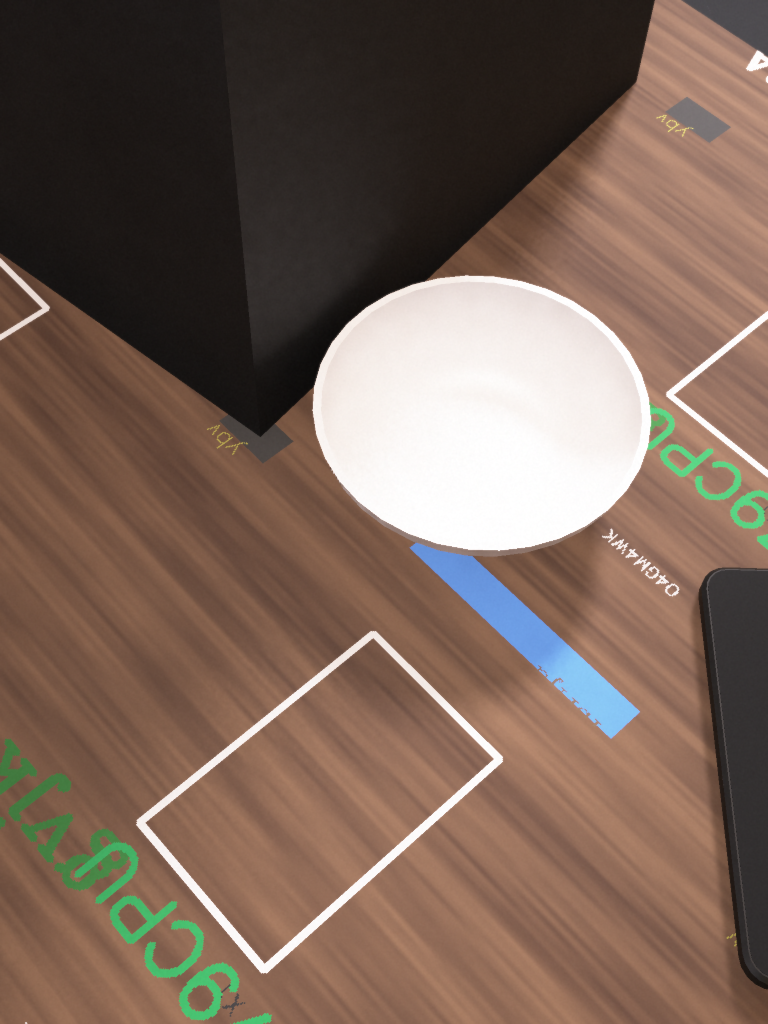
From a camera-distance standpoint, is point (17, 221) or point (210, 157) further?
point (17, 221)

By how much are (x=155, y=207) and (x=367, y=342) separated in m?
0.103

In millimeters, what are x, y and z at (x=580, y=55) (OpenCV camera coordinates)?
(81, -188, 566)

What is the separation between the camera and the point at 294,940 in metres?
0.427

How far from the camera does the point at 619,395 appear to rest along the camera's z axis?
513mm

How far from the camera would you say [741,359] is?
0.551 meters

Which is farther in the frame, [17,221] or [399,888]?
[17,221]

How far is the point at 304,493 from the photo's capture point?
1.684 ft

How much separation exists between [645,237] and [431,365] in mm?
120

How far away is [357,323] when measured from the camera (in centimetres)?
51.5

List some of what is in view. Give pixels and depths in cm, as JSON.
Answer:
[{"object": "bowl", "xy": [481, 415], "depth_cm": 52.9}]

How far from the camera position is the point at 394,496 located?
505 mm

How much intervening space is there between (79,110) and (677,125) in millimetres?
293

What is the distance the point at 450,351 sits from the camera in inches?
21.17

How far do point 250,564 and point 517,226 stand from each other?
0.197 meters

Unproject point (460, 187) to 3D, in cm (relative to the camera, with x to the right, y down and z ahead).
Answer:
(3.0, -12.8, 54.4)

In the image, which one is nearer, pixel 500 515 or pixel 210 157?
pixel 210 157

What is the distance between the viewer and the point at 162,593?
19.28 inches
